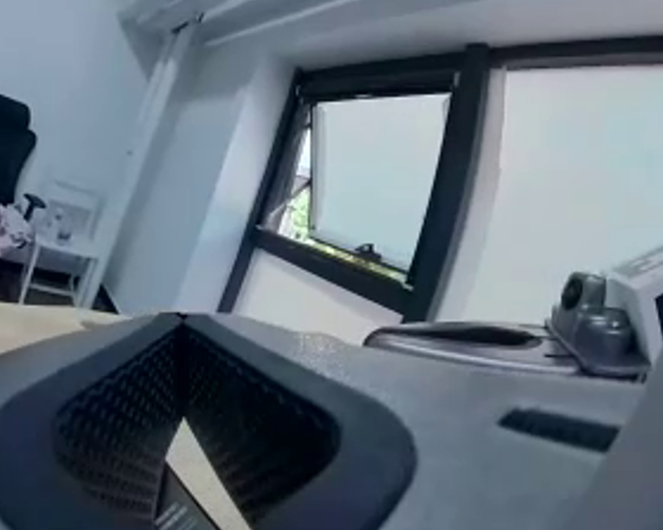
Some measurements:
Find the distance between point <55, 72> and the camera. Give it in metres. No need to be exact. 1.59
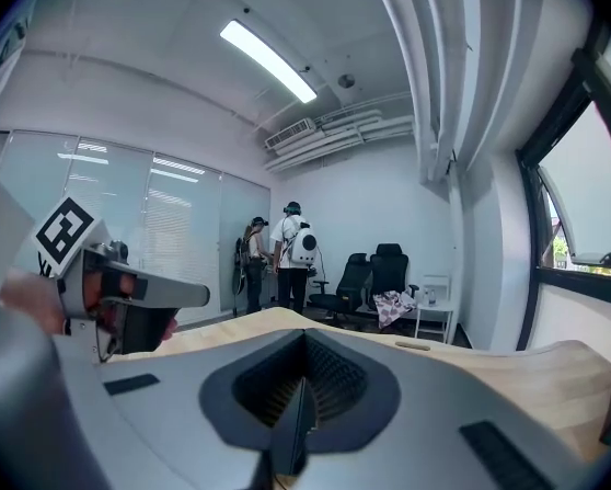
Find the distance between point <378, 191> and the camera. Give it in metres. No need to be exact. 2.41
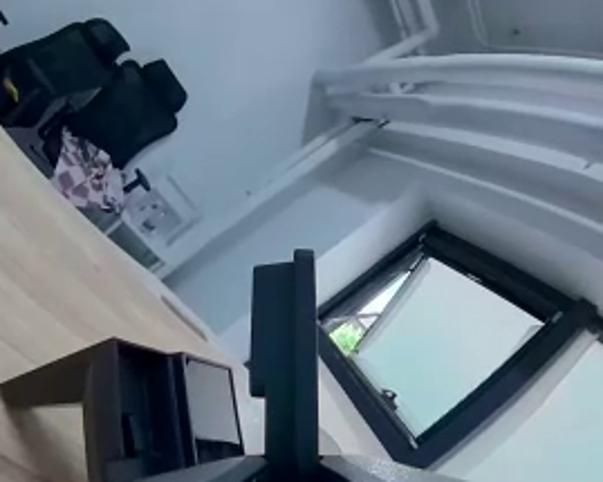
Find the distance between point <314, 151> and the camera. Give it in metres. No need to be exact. 2.18
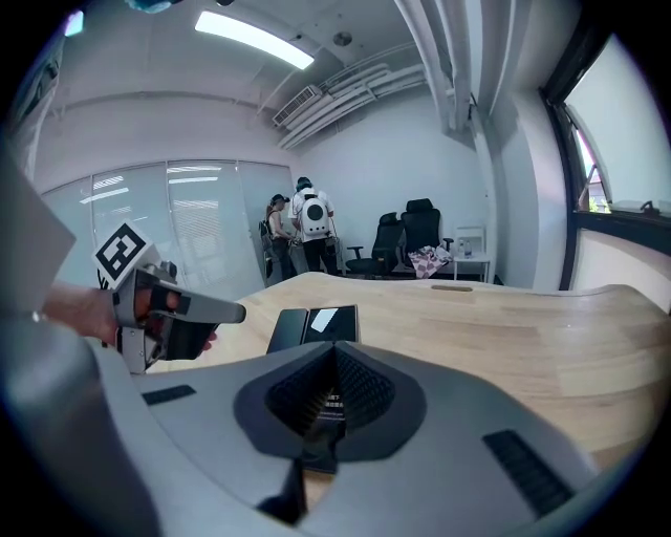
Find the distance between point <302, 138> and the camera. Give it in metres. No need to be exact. 2.47
